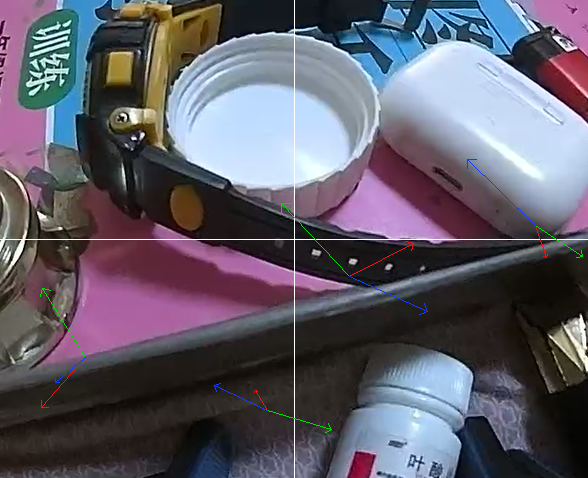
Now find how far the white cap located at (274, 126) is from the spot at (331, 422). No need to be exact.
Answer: 3 in
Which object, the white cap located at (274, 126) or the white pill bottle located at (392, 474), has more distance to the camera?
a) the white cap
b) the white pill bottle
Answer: a)
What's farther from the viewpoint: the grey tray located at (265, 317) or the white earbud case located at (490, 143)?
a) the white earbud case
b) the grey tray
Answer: a)
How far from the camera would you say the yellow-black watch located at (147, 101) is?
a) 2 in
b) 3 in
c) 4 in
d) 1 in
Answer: c)
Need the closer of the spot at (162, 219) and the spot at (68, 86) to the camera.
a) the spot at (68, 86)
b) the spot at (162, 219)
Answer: b)
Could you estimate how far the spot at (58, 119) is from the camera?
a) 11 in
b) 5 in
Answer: b)
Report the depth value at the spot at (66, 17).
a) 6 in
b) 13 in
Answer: a)
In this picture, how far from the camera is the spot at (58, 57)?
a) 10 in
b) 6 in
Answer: b)
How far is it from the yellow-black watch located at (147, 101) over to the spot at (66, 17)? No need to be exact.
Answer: 4 in
